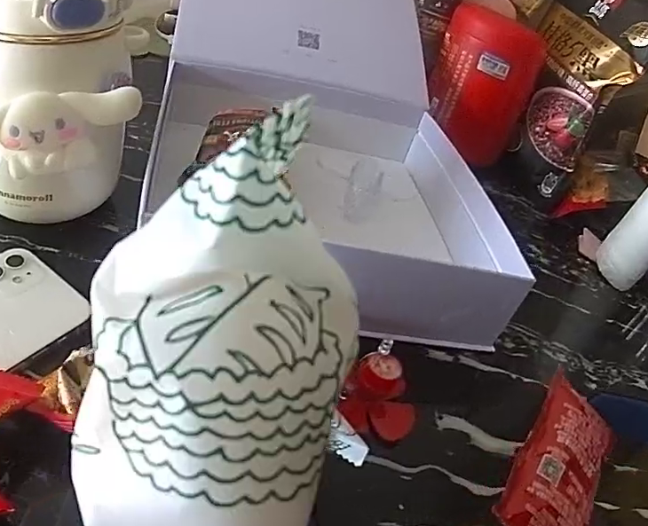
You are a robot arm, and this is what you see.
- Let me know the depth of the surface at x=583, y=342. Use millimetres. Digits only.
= 384
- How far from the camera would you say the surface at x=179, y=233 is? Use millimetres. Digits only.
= 78
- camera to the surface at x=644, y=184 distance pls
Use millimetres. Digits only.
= 504
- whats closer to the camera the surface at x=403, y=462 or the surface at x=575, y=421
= surface at x=575, y=421
